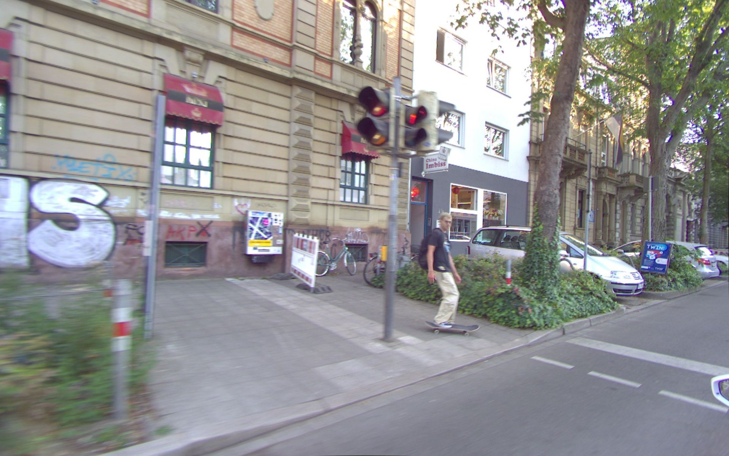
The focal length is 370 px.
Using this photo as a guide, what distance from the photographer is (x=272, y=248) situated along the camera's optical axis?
31.0ft

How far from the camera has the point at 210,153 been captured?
8834 mm

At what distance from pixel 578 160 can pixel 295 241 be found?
16.5m

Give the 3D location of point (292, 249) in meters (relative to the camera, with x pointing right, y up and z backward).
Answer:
(-1.90, -0.47, -9.53)

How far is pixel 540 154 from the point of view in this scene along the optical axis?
7.11 metres

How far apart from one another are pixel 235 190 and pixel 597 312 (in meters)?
8.26

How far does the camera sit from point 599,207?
25.2m

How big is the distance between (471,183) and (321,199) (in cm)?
760

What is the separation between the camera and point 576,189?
23.2 metres

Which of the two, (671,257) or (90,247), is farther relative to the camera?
(671,257)

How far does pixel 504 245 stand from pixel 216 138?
8.21 meters

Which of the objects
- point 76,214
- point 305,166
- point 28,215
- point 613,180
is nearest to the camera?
point 28,215

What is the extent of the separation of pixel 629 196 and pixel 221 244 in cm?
2875

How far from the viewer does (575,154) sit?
19.4m

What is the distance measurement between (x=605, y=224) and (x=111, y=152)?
90.5 feet

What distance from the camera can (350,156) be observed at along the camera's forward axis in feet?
37.9

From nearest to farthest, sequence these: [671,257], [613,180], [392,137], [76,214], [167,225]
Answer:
[392,137] → [76,214] → [167,225] → [671,257] → [613,180]

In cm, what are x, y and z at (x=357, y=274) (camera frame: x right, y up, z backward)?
(-26, -117, -1048)

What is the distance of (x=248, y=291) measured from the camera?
741 centimetres

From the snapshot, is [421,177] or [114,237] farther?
[421,177]

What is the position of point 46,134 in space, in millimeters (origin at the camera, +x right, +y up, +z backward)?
(-5935, 1704, -6921)

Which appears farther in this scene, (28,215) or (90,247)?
(90,247)

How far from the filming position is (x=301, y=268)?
8.53m
